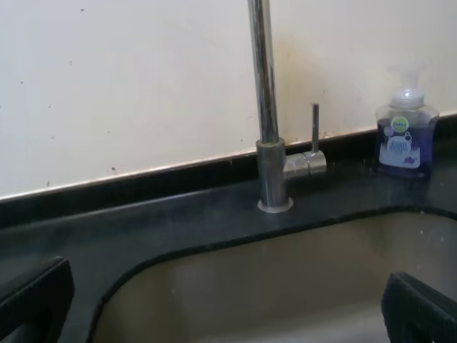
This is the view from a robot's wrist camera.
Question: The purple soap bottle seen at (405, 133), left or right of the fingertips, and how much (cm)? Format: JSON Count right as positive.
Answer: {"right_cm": 24.8}

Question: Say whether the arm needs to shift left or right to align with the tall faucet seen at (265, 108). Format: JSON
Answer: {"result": "right"}

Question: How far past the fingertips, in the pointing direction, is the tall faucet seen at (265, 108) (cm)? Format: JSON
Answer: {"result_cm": 31.8}

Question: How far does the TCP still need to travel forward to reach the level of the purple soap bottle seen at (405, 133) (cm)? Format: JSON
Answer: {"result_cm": 36.3}

